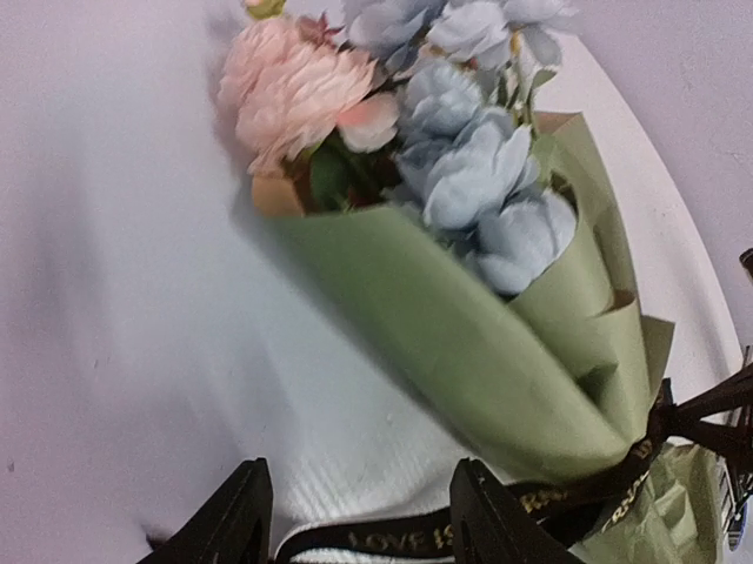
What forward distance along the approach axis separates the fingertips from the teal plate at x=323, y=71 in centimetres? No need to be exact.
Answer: not in the image
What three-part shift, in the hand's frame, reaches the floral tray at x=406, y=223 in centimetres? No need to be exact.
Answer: no floral tray visible
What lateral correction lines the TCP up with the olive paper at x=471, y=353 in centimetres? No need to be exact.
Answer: 4 cm right
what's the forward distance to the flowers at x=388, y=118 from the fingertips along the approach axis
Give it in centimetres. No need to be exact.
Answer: 11 cm
